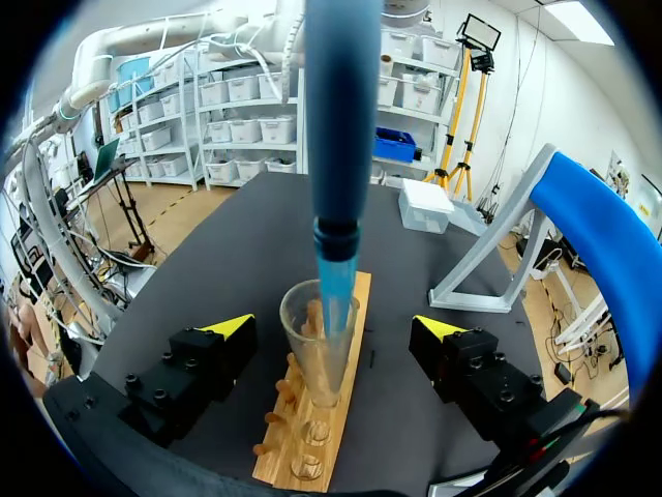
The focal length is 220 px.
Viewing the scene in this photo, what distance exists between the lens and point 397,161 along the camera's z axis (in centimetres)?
157.5

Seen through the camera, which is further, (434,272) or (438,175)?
(438,175)

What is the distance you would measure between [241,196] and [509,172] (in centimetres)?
263.8

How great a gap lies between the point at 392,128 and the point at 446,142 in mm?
751

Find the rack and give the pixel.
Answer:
[311, 436]

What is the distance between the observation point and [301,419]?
0.114 meters

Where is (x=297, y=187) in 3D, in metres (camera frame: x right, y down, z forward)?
(-0.103, -0.145, 0.575)

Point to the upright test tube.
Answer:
(318, 348)

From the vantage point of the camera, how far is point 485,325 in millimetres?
265

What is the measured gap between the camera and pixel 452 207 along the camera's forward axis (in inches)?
16.49

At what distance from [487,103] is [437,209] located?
2.125m

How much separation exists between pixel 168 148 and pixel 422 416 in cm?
318.4

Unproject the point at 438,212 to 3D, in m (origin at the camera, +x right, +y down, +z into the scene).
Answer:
(0.214, -0.060, 0.418)

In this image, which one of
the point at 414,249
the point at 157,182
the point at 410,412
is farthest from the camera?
the point at 157,182

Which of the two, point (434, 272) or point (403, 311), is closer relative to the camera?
point (403, 311)

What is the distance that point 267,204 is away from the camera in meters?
0.497

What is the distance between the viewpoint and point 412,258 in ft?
1.253

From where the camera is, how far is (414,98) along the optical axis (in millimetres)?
1281

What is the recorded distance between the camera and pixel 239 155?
2.159 metres
